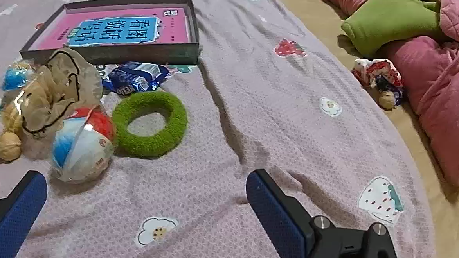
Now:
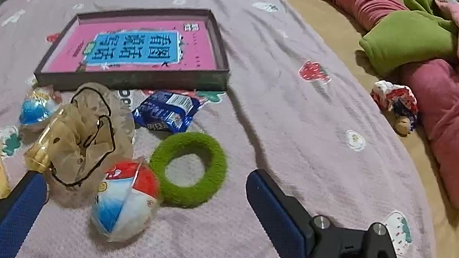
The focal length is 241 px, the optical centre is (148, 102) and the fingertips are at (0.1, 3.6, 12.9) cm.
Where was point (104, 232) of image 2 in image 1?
[57, 168]
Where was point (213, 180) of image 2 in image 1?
[173, 132]
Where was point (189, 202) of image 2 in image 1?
[147, 152]
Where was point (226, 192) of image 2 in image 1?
[187, 147]
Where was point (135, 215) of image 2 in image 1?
[86, 153]
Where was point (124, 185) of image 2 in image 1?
[78, 123]
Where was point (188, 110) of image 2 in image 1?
[155, 76]
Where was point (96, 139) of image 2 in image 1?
[64, 96]
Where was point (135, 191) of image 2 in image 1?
[87, 129]
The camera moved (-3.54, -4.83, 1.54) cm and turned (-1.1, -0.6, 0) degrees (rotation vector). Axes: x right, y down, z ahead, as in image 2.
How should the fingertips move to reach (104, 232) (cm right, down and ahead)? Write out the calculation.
Same point in image 1: (57, 168)
Lens distortion: too large to triangulate
Depth by eye ≈ 16.0 cm
Right of the camera ≈ -3.3 cm
Down from the camera ≈ 9.8 cm
From the fingertips = (right, down, depth) - fingertips = (-3.3, 9.8, 16.0) - (0.1, 3.6, 12.9) = (-3.4, 6.2, 3.1) cm
Would closing now pinch that exact spot? no
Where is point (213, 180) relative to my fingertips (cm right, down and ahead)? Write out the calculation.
Same point in image 1: (173, 132)
Lens distortion: too large to triangulate
Depth by eye ≈ 20.7 cm
Right of the camera ≈ 6.0 cm
Down from the camera ≈ 7.2 cm
From the fingertips = (right, down, depth) - fingertips = (6.0, 7.2, 20.7) - (0.1, 3.6, 12.9) = (5.9, 3.6, 7.8) cm
Would closing now pinch that exact spot? no
